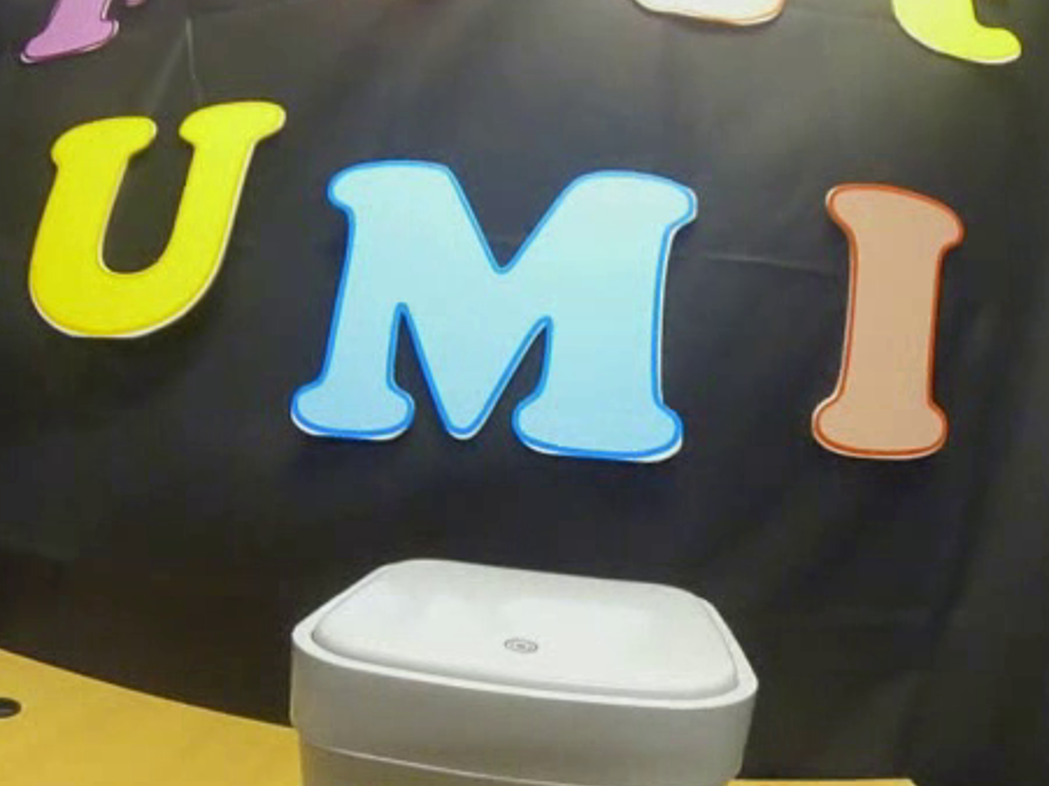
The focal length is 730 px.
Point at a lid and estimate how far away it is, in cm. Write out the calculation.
Position in the image: (522, 631)
Edges: (324, 607), (740, 654)
Span in pixels = sqrt((740 - 324)**2 + (654 - 607)**2) = 419 px
True span ~ 19.0 cm
Depth = focal length * true span / span in pixels = 730 * 19.0 / 419 = 33.1 cm
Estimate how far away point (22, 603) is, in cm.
66.9
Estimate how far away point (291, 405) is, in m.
0.634
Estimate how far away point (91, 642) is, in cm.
67.8
